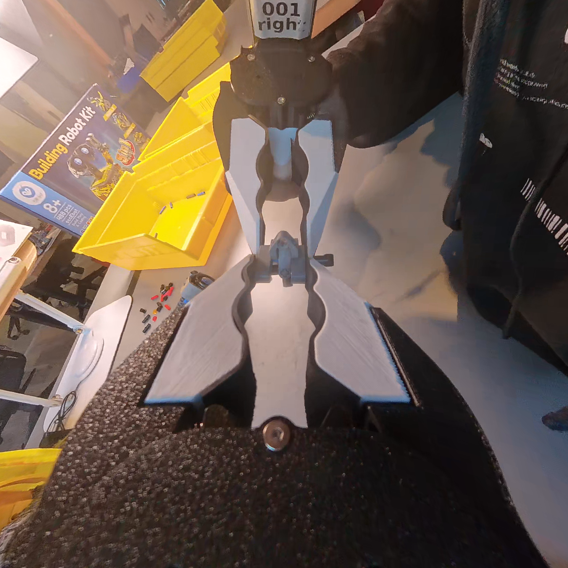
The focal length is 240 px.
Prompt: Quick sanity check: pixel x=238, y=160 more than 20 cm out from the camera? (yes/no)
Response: No.

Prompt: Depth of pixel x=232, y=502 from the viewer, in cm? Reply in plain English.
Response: Pixel x=232, y=502 has a depth from the camera of 4.3 cm.

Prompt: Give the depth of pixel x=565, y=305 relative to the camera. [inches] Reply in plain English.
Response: Along the camera's viewing axis, pixel x=565, y=305 is 4.6 in out.

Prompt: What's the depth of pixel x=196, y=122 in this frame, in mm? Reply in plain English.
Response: The z-distance from the camera to pixel x=196, y=122 is 614 mm.

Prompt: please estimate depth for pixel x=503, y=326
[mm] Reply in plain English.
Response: Pixel x=503, y=326 appears at a camera distance of 162 mm.

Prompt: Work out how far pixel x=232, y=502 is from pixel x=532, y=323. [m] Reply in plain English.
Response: A string stretched from pixel x=232, y=502 to pixel x=532, y=323 would measure 0.181 m.

